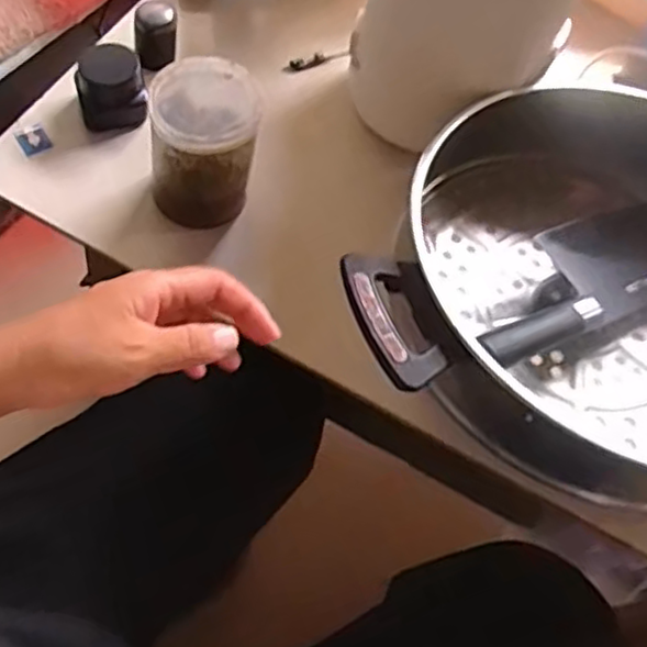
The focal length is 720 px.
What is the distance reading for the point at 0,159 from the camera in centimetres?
58.4

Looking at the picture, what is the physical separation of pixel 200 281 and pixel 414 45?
0.316m

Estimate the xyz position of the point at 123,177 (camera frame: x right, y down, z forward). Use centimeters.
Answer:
(-17.5, -13.0, 59.6)

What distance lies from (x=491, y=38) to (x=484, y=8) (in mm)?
26

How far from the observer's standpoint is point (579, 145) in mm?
655

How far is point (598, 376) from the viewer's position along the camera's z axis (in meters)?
0.602

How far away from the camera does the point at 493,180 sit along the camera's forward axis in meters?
0.674

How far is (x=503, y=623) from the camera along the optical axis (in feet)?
1.651

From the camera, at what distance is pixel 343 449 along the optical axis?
0.894m

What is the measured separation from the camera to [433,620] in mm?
525

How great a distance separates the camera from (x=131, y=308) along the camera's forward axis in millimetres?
373

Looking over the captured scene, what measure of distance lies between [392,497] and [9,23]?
787 millimetres

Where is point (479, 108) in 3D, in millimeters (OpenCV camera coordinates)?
(120, -175, 579)

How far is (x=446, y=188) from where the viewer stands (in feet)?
2.142

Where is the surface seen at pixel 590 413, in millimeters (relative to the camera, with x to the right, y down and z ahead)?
(185, 57, 579)
